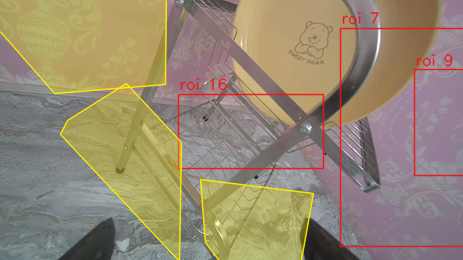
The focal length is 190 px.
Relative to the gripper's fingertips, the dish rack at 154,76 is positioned 0.06 meters to the left, 0.02 meters up and 0.18 meters forward.
